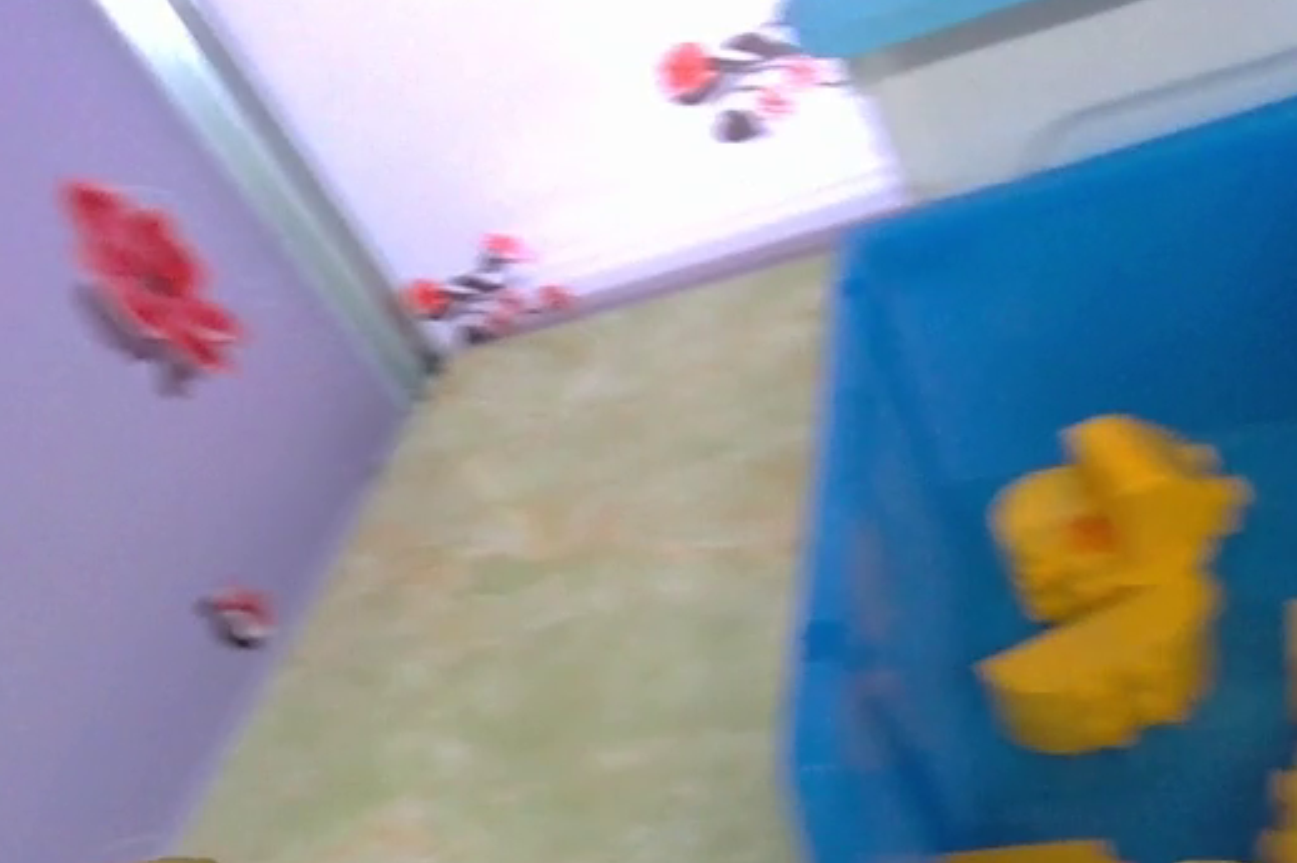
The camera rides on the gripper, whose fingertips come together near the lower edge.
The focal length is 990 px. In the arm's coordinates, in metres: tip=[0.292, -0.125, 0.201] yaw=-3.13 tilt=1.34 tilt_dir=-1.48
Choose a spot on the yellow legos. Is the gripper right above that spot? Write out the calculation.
Yellow legos: at (1115, 585)
Where the gripper would land: below the picture
Gap right in the picture ≈ 0.073 m
Gap up in the picture ≈ 0.149 m
Picture right, in the arm's axes = (cos(yaw), sin(yaw)) = (cos(-3.13), sin(-3.13)) = (-1.000, -0.012)
Picture up, in the arm's axes = (-sin(yaw), cos(yaw)) = (0.012, -1.000)
Move = gap right × picture right + gap up × picture up = 0.073 × (-1.000, -0.012) + 0.149 × (0.012, -1.000) = (-0.071, -0.150) m
Target = tip + move = (0.292, -0.125) + (-0.071, -0.150) = (0.221, -0.275) m
Distance to move = √((-0.071)² + (-0.150)²) = 0.166 m
Lined up (within 0.02 m)? 0.166 ≥ 0.02, so no
